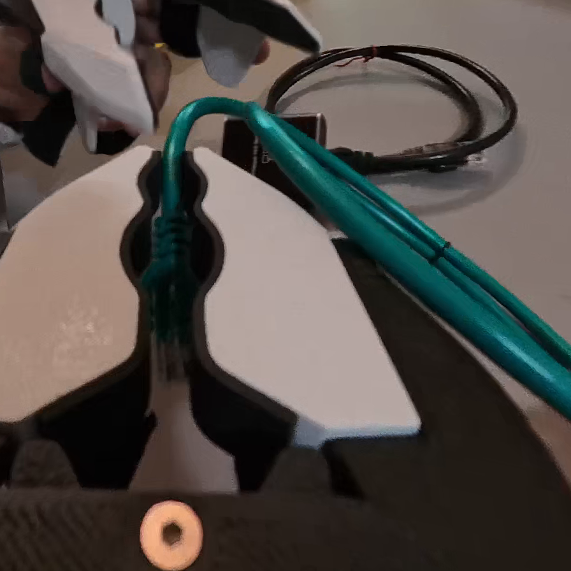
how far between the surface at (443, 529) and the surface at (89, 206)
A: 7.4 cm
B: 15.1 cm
A: 7.4 cm

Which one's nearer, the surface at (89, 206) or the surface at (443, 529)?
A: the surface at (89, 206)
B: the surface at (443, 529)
B: the surface at (443, 529)

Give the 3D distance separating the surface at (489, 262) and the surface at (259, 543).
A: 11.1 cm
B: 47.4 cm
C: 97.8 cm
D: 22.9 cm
D: 22.9 cm

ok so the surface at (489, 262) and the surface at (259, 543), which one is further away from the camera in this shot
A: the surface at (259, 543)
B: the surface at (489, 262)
B: the surface at (489, 262)

